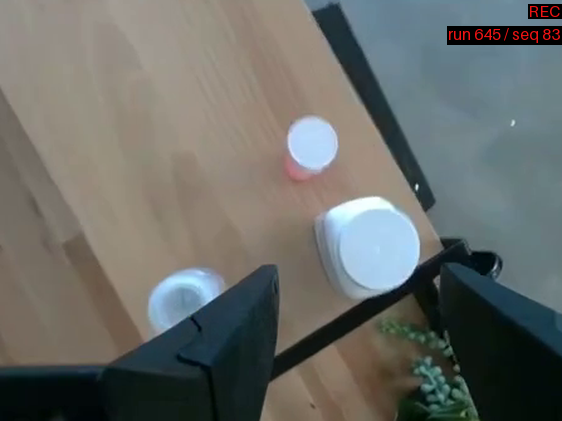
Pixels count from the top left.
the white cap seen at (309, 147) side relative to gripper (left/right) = left
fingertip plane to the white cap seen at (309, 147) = 4 inches
